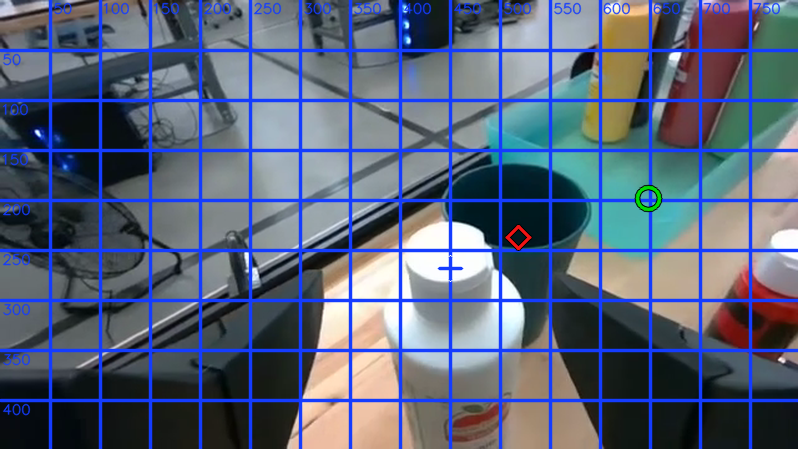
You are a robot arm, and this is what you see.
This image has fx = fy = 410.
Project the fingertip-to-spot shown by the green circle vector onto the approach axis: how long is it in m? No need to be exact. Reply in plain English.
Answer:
0.17 m ahead.
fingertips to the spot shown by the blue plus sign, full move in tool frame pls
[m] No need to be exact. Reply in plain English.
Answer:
0.00 m to the right, 0.00 m up and 0.01 m forward, gripper frame.
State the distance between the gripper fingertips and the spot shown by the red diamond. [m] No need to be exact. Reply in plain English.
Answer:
0.18 m in a straight line.
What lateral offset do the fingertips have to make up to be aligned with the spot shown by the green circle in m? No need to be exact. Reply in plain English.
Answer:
That's 0.16 m to the right.
